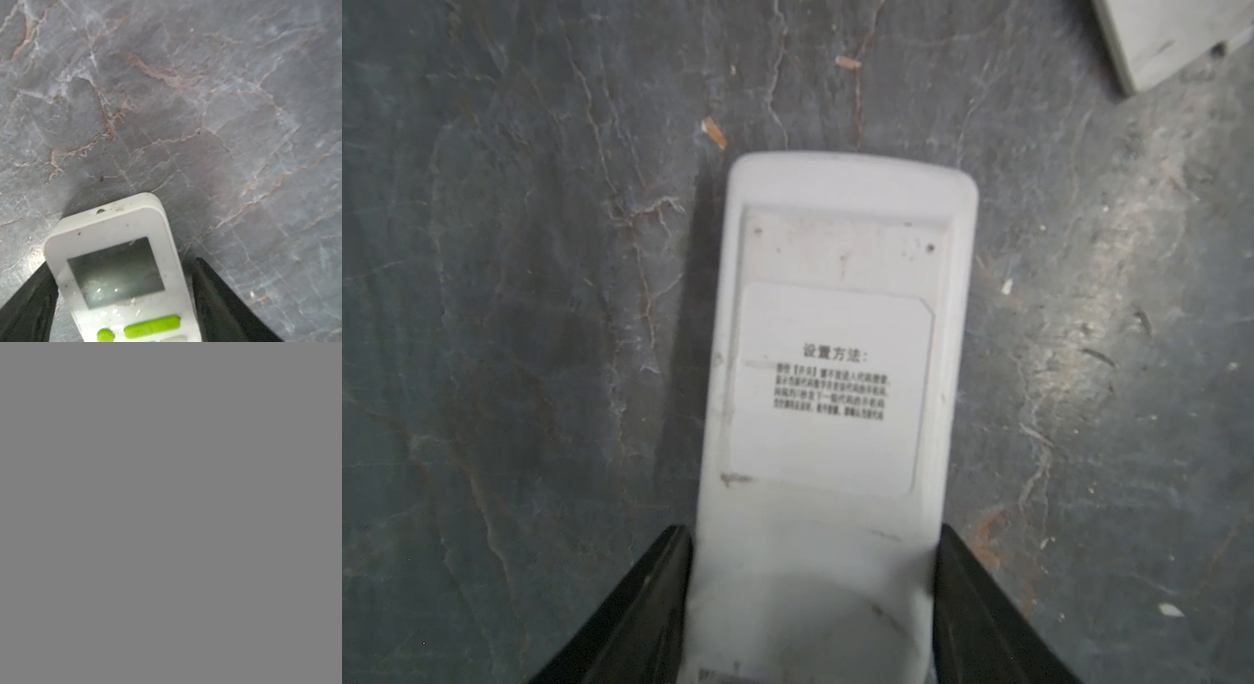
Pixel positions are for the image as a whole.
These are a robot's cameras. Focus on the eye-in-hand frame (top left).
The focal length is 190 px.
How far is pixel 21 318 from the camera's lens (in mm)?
52

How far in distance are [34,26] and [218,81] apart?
7.7 cm

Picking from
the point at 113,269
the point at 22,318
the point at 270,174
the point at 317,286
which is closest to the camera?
the point at 22,318

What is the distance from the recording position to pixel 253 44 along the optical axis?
0.08m

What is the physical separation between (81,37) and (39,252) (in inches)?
3.86

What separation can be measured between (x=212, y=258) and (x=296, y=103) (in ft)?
0.24

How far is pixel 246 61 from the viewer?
0.08 meters

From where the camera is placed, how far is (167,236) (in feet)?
0.25

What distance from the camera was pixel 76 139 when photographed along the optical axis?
0.255 ft

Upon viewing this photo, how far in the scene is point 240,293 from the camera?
0.11 m

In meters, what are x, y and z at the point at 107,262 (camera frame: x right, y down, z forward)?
(-0.026, 0.034, 0.074)

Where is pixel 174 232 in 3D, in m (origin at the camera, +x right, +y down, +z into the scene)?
(0.000, 0.028, 0.098)

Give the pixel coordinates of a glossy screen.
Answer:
(116,269)

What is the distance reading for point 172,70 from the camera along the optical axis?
7.9 centimetres

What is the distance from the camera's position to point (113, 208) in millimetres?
76

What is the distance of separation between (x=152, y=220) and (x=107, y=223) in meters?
0.02

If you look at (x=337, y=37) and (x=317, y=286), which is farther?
(x=317, y=286)

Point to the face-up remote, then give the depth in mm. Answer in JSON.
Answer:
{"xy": [107, 225], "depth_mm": 70}

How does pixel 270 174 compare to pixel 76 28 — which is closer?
pixel 76 28
